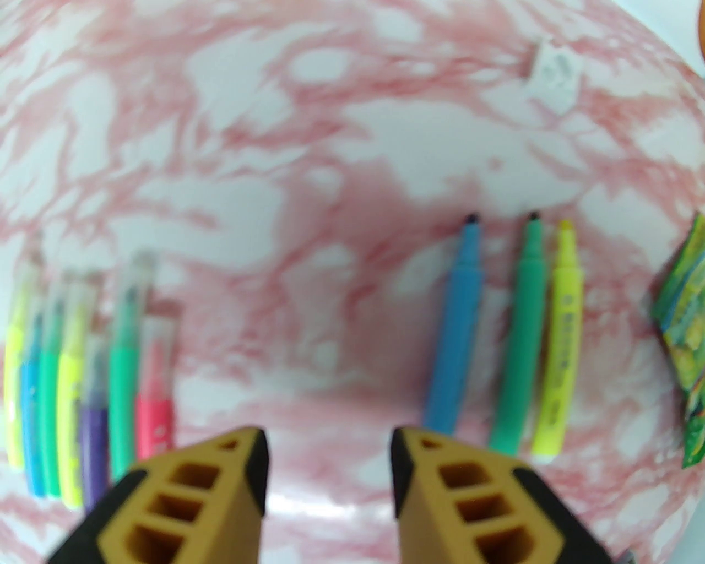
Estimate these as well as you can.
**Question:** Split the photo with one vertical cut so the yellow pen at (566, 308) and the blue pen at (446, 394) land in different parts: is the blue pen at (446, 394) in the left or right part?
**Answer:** Left.

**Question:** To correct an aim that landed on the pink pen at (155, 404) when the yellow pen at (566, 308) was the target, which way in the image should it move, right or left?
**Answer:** Right.

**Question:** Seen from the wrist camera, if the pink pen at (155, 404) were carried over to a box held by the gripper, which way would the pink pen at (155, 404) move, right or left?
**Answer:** Right.

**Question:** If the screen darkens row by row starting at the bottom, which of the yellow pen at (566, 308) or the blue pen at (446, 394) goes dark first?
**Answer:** The blue pen.

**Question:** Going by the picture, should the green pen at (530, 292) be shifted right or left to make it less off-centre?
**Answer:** Left.

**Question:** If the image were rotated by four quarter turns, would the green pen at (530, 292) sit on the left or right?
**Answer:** Right.

